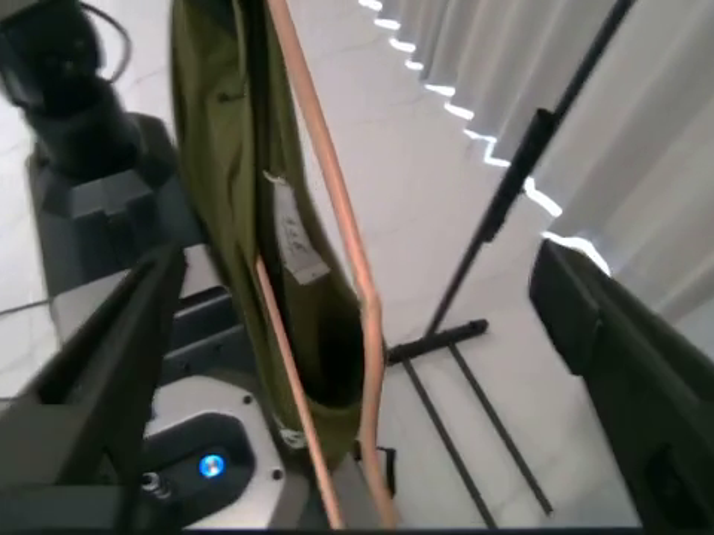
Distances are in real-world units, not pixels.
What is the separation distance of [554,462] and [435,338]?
1.331 ft

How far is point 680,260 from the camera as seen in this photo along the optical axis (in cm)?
134.9

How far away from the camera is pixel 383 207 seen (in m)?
1.609

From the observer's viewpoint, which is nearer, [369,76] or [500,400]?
[500,400]

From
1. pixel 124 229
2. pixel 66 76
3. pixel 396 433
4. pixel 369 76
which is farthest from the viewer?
pixel 369 76

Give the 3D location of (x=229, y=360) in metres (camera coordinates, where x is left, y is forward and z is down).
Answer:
(0.109, 0.405, 0.079)

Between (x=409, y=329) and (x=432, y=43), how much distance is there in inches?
49.39

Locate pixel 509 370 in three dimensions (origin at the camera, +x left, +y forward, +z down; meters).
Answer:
(-0.405, 1.315, 0.276)

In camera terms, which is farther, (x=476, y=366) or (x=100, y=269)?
(x=476, y=366)

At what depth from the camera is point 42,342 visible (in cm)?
110.9

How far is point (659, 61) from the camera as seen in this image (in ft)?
4.108

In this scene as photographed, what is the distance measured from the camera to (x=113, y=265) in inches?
16.52

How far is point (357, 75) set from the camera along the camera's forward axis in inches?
80.31

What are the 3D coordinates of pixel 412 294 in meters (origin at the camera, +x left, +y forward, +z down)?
(-0.159, 1.418, 0.080)

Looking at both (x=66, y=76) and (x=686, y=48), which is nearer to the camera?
(x=66, y=76)

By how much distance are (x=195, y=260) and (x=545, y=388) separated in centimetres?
112.7

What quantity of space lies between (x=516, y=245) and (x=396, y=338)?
1.805ft

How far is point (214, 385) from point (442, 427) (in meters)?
0.921

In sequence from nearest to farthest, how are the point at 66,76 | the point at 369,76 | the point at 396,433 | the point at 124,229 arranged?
the point at 66,76 < the point at 124,229 < the point at 396,433 < the point at 369,76

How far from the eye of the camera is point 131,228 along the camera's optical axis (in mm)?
446

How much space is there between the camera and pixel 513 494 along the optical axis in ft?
3.694

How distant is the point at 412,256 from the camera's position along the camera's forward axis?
1503mm

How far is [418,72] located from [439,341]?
51.03 inches
